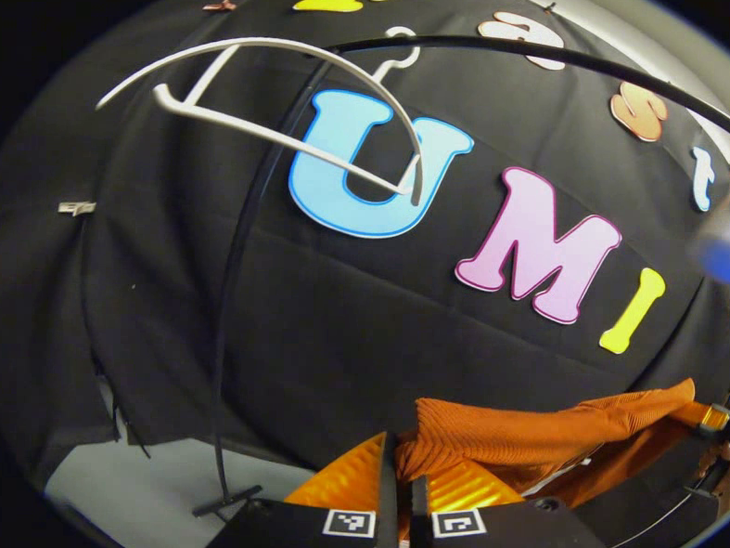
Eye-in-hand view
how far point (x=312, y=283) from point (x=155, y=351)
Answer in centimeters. 51.7 centimetres
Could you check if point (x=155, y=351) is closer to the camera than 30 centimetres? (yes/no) No.
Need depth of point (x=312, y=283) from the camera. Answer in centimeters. Approximately 57.1 centimetres.
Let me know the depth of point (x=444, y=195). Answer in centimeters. Roughly 52.2 centimetres from the viewpoint.
